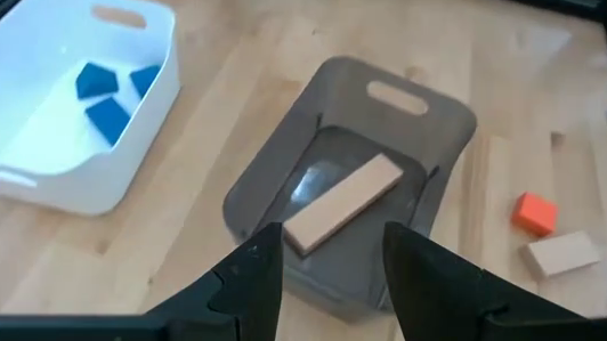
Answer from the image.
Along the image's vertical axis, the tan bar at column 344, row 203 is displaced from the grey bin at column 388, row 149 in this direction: down.
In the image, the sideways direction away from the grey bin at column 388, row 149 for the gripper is left.
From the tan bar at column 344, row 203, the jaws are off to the left as seen in the photo.
